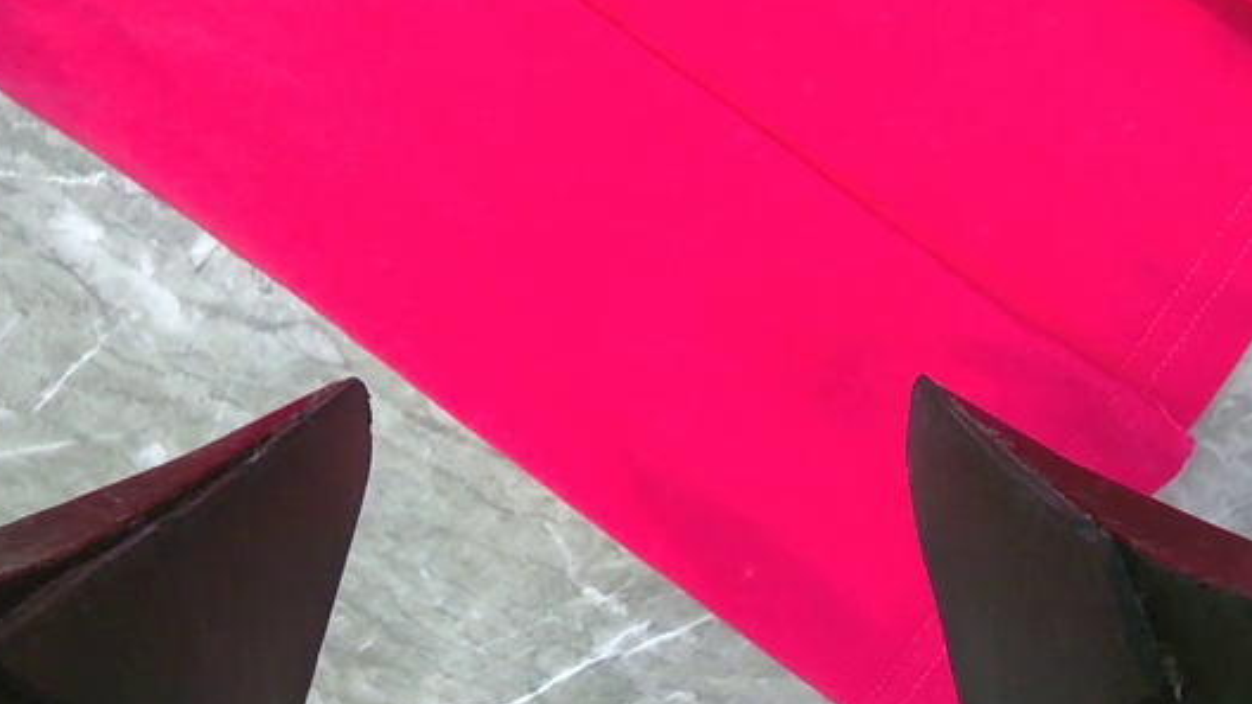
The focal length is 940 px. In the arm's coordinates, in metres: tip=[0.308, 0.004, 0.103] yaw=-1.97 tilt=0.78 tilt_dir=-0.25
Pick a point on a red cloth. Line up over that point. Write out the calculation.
Red cloth: pixel (650, 96)
Going straight down, the gripper lands at: (700, 325)
Offset right in the image ≈ -0.012 m
Offset up in the image ≈ 0.058 m
Image right, in the arm's axes = (cos(yaw), sin(yaw)) = (cos(-1.97), sin(-1.97)) = (-0.389, -0.921)
Image up, in the arm's axes = (-sin(yaw), cos(yaw)) = (0.921, -0.389)
Move = offset right × image right + offset up × image up = -0.012 × (-0.389, -0.921) + 0.058 × (0.921, -0.389) = (0.058, -0.012) m
Target = tip + move = (0.308, 0.004) + (0.058, -0.012) = (0.366, -0.008) m
Length of the move = √(0.058² + (-0.012)²) = 0.059 m
Lined up before moving (within 0.02 m)? 0.059 ≥ 0.02, so no
